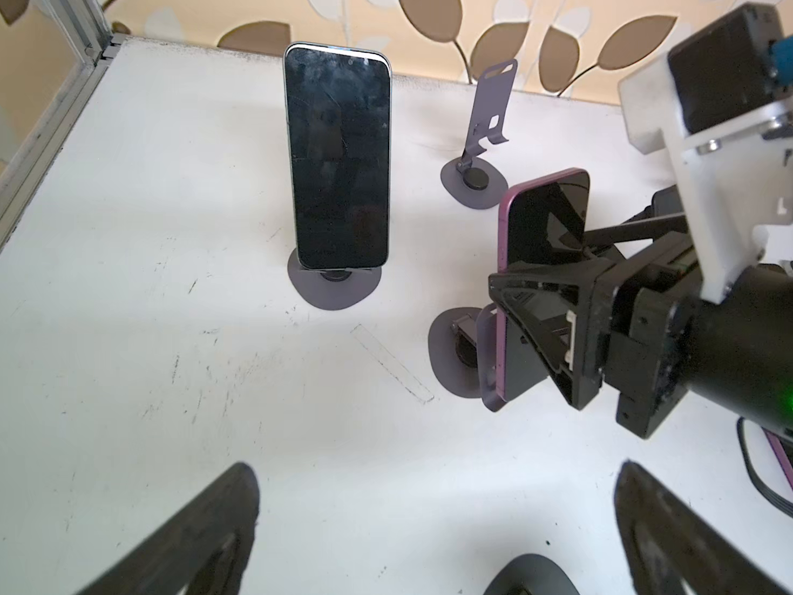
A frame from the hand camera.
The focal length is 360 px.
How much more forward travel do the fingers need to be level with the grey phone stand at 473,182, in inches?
15 in.
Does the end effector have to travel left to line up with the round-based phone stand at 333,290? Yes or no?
Yes.
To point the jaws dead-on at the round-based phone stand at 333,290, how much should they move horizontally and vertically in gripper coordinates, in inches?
4 in to the left, 3 in down.
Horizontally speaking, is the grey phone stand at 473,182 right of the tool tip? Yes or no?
Yes.
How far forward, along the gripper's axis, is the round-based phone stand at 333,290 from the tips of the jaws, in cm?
24 cm.
